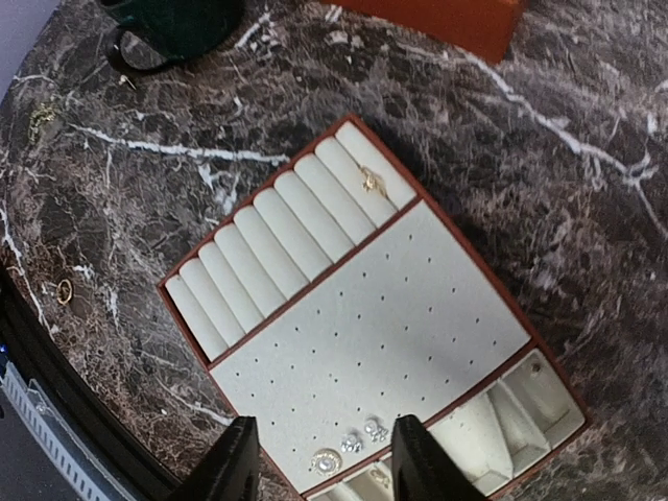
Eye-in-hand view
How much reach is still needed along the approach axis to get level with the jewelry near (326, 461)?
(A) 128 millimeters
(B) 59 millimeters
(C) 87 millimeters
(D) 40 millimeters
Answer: (D)
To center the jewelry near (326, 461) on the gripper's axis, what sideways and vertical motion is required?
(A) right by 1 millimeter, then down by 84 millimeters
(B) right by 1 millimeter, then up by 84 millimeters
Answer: (A)
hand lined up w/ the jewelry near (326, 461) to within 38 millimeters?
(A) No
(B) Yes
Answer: (A)
